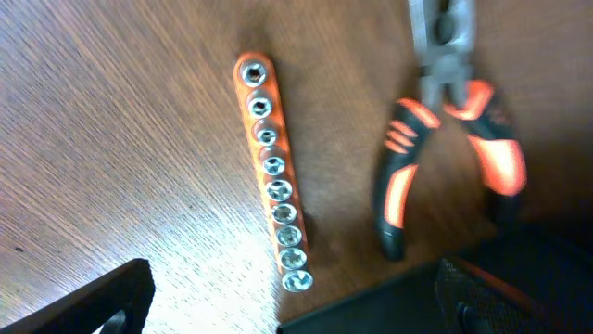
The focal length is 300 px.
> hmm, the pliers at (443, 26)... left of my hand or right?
For the pliers at (443, 26), it's right.
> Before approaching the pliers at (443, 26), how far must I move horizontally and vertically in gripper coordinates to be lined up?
It's 6.1 cm right and 7.0 cm up.
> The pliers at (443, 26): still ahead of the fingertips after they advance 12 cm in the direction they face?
no
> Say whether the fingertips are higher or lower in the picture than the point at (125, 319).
In the picture, the fingertips appear higher than the point at (125, 319).
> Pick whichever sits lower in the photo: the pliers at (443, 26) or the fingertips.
In the photo, the fingertips appear lower than the pliers at (443, 26).
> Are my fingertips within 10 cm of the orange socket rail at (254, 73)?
yes
